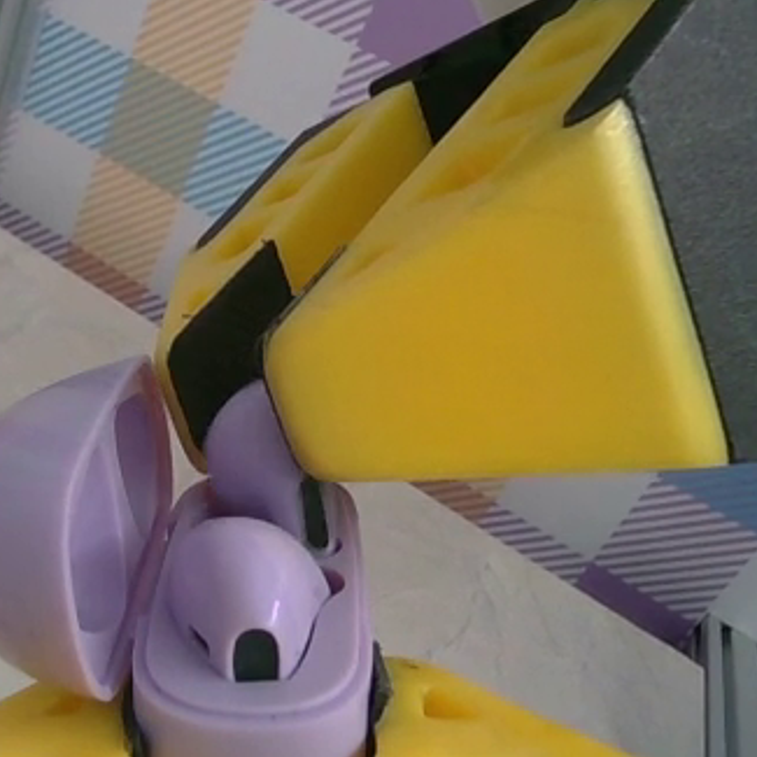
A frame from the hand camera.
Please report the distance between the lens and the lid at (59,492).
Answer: 7 centimeters
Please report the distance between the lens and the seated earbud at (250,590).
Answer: 7 centimeters
